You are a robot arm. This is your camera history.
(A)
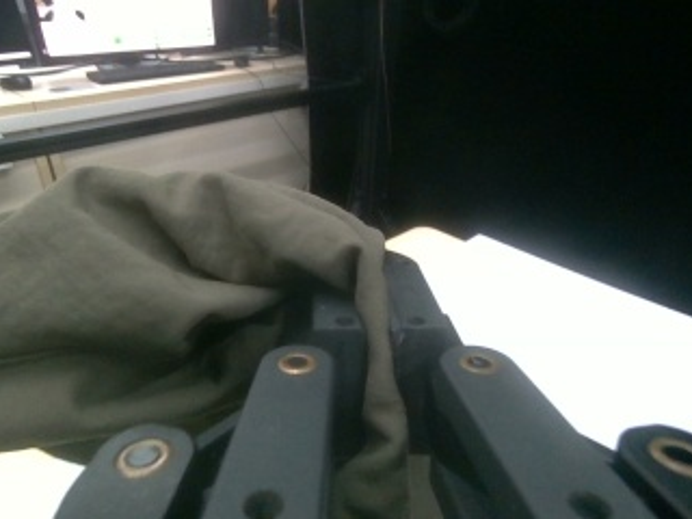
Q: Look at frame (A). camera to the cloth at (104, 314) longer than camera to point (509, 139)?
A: no
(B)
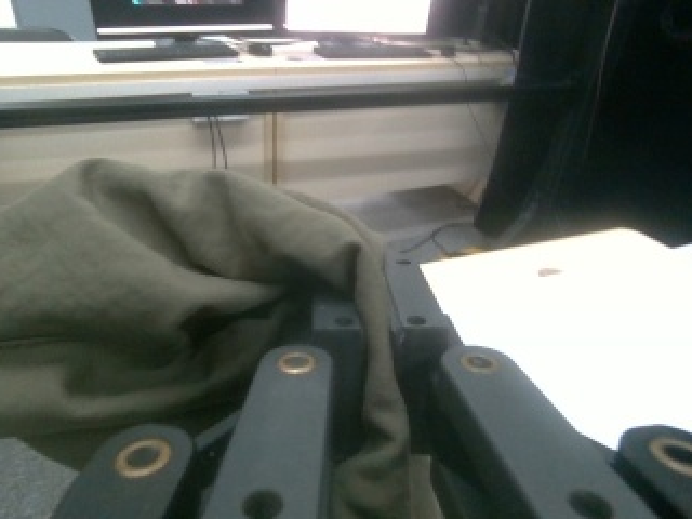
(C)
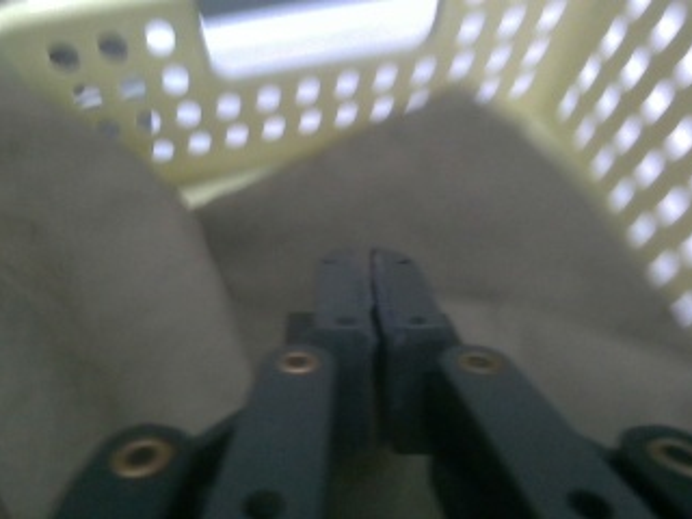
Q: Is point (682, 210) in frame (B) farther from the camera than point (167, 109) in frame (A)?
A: yes
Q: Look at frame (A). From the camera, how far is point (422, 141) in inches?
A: 57.8 in
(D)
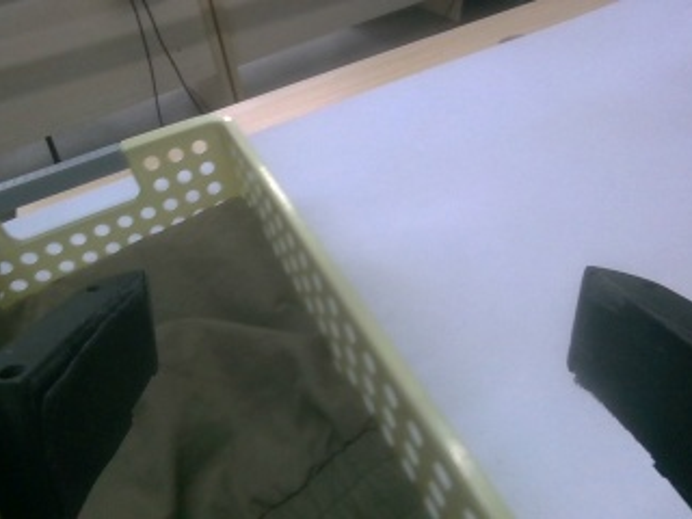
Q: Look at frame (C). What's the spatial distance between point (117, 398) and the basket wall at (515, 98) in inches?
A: 7.4 in
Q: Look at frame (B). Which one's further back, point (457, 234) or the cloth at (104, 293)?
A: point (457, 234)
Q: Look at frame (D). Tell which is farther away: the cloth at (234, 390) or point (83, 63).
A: point (83, 63)
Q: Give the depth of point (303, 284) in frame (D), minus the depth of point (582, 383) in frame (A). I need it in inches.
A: -9.0 in
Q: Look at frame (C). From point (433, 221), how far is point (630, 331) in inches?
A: 2.7 in
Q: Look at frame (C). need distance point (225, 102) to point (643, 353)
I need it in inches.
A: 6.2 in
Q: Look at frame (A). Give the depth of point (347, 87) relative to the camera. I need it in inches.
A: 54.7 in
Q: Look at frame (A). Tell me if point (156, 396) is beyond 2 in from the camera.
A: yes
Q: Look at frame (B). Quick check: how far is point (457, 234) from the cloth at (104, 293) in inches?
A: 82.5 in
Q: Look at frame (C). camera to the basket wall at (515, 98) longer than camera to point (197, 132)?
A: yes
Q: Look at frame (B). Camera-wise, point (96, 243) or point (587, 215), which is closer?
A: point (96, 243)
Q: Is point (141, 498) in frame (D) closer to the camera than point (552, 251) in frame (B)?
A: yes
